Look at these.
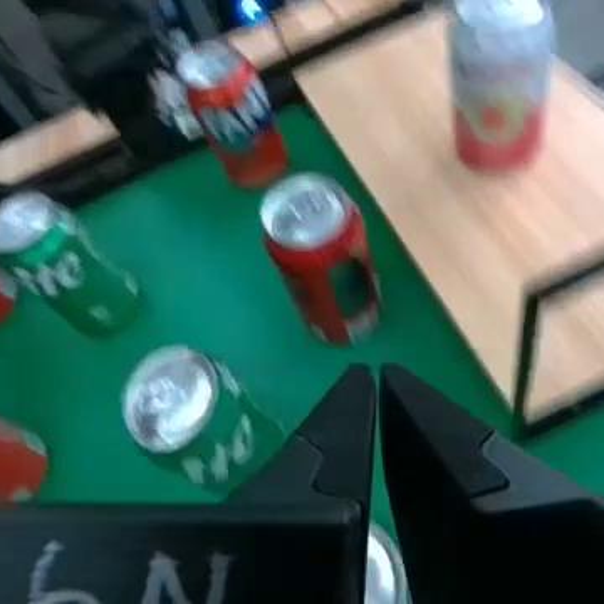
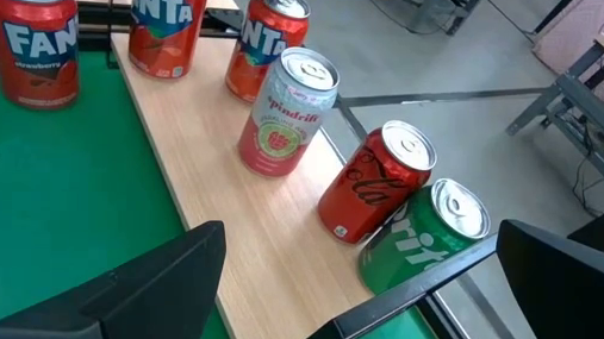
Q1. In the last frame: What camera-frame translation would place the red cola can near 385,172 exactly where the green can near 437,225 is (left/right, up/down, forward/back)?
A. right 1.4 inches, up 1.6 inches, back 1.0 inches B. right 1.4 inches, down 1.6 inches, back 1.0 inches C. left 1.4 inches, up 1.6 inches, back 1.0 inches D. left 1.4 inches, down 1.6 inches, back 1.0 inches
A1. B

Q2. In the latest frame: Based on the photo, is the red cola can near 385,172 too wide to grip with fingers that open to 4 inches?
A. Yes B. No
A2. B

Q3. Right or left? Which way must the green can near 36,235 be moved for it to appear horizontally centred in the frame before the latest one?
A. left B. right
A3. B

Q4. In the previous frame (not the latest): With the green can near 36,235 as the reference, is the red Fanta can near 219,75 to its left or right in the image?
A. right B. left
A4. A

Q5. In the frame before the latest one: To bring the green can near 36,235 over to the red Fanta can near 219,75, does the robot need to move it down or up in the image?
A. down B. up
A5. B

